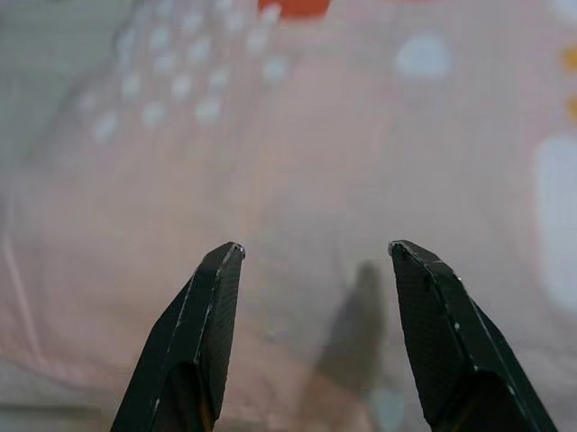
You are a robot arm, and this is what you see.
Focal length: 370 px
Of the two, the surface at column 217, row 363 and the surface at column 274, row 355, the one nearest the camera is the surface at column 217, row 363.
The depth of the pillow seen at column 297, row 135 is 16.0 cm.
The depth of the surface at column 532, row 339 is 11.8 cm.
The depth of the surface at column 276, row 347 is 13.9 cm.
The direct distance between the pillow seen at column 297, row 135 and the surface at column 217, row 363 works out to 10.5 cm.
The depth of the surface at column 24, row 382 is 15.8 cm.
distance from the surface at column 274, row 355 to the surface at column 272, row 283 is roughly 2.7 cm
Seen from the camera, the surface at column 472, row 155 lies at a depth of 14.4 cm.
